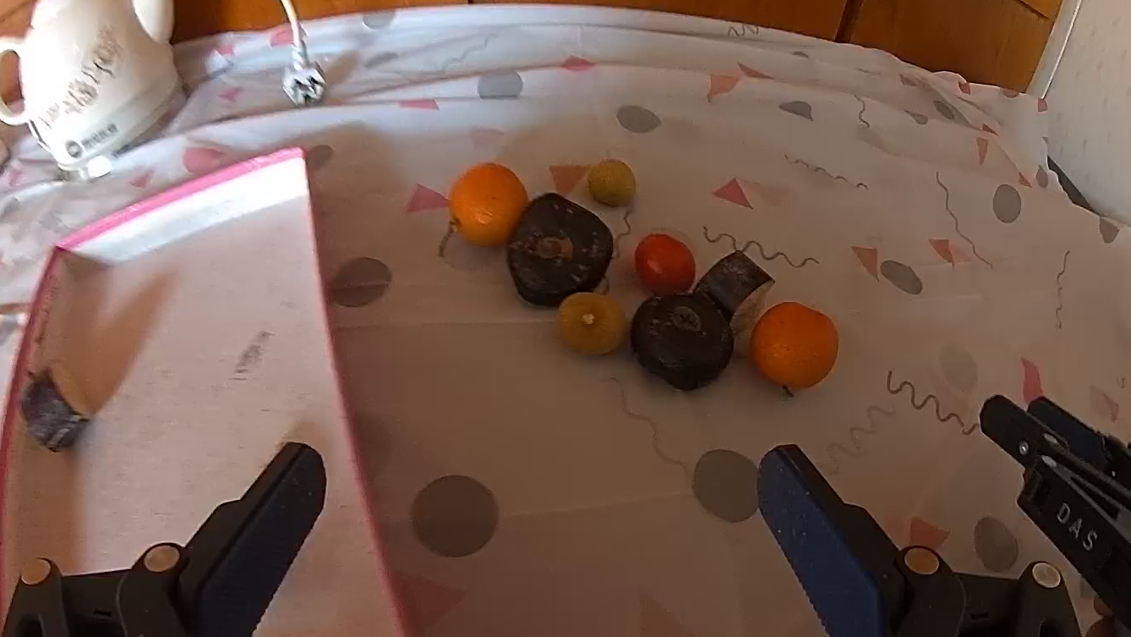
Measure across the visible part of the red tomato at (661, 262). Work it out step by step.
Real size ≈ 2.9 cm
Edge pixels: (633, 266), (693, 259)
Size in the image = √((693 - 633)² + (266 - 259)²) = 60 px
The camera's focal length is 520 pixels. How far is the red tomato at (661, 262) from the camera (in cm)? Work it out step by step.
Depth = focal length × real size / size in the image = 520 × 2.9 / 60 = 25.1 cm
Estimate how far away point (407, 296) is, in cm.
23.7
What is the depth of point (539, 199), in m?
0.235
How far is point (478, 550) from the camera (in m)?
0.164
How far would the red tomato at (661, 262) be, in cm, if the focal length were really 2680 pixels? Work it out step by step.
Depth = focal length × real size / size in the image = 2680 × 2.9 / 60 = 129.5 cm
